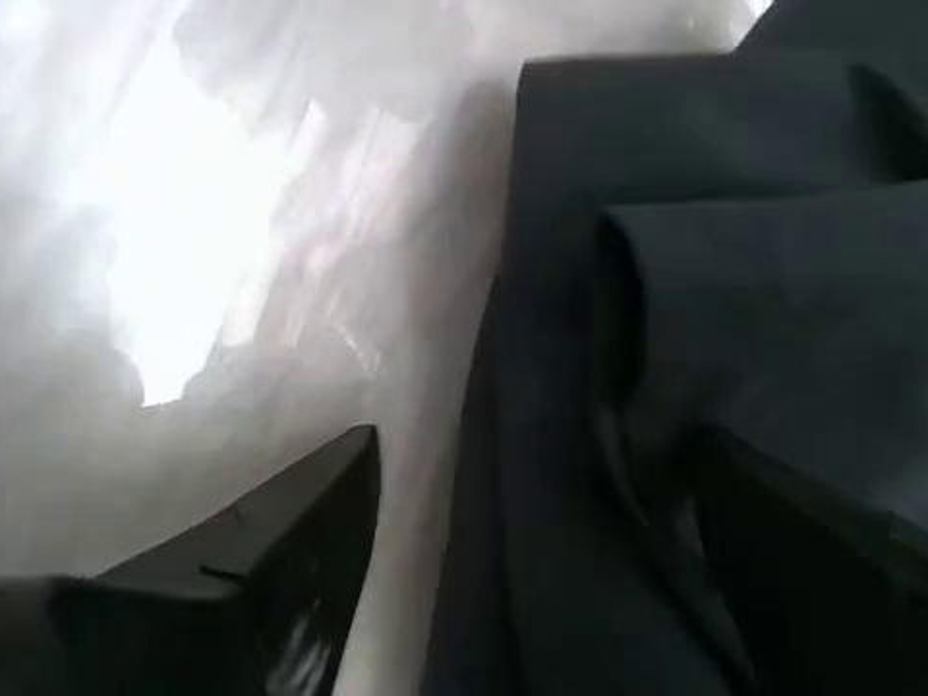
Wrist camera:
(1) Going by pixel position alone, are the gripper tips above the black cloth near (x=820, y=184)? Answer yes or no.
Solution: No.
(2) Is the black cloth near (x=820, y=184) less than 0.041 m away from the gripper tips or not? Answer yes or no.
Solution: No.
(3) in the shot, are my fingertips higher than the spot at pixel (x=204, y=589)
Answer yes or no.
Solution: Yes.
